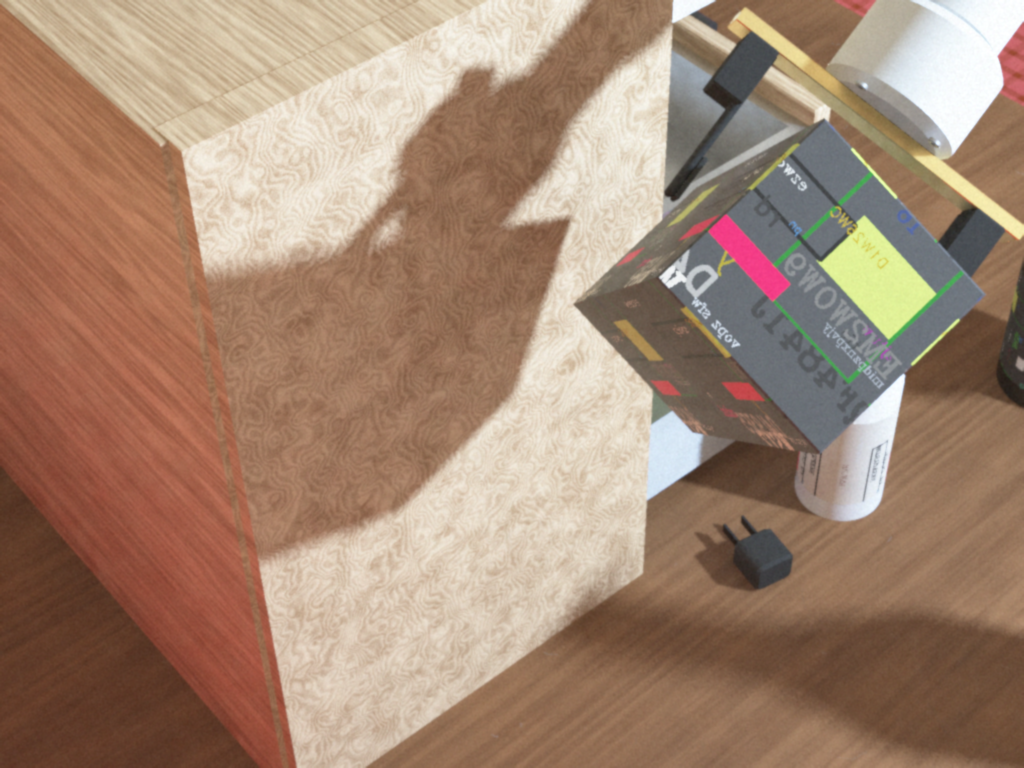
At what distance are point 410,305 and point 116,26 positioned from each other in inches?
6.69

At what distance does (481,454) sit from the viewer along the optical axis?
2.906 ft

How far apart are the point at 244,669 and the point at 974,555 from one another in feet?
1.433

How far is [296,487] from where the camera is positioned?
80.3 centimetres

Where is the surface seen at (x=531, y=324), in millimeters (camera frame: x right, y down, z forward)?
(9, -28, 852)

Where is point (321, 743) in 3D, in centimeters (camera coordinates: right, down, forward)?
(-9.7, 18.4, 93.9)

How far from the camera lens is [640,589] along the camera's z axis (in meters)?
1.062

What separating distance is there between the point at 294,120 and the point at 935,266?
0.792ft

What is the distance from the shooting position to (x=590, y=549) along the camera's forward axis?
101.2 centimetres

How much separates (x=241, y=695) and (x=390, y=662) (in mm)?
78

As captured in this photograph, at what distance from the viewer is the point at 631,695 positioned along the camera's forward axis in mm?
1011

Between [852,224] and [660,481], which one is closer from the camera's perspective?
[852,224]

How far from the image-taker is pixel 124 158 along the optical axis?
2.258 ft

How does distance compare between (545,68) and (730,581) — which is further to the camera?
(730,581)

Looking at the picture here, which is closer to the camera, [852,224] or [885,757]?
[852,224]

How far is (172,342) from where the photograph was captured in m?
0.750

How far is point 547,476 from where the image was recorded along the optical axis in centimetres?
93.8
